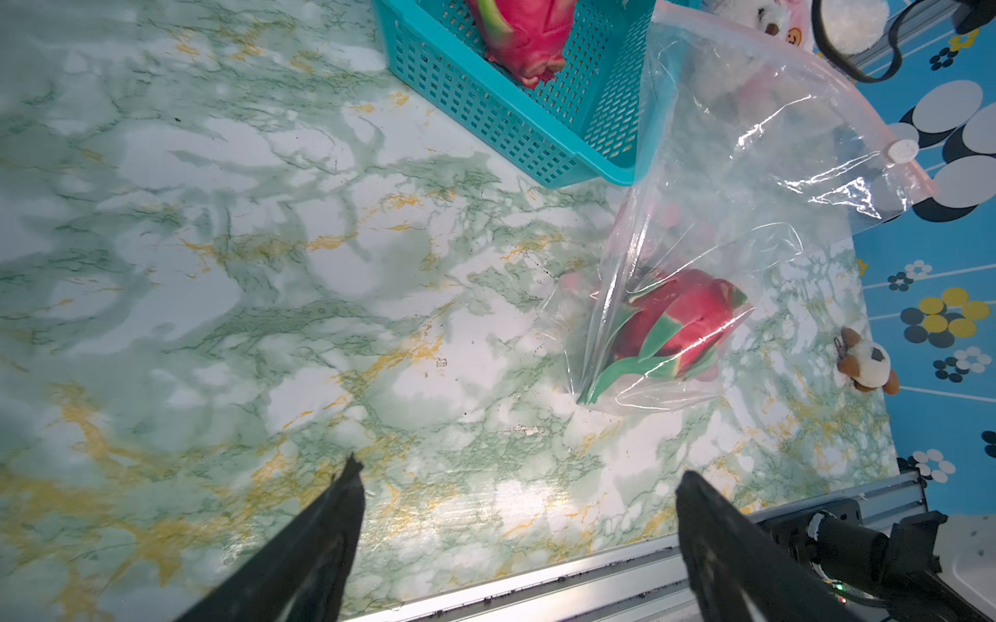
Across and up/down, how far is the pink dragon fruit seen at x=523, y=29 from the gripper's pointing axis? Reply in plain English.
The in-plane displacement from the gripper axis to the pink dragon fruit seen at x=523, y=29 amounts to 0.008 m to the right and 0.144 m up.
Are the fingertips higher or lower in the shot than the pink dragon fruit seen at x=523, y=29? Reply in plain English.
The fingertips are lower in the shot.
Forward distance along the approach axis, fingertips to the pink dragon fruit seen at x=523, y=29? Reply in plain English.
Depth-wise, along the approach, the pink dragon fruit seen at x=523, y=29 lies in front of the fingers by 0.310 m.
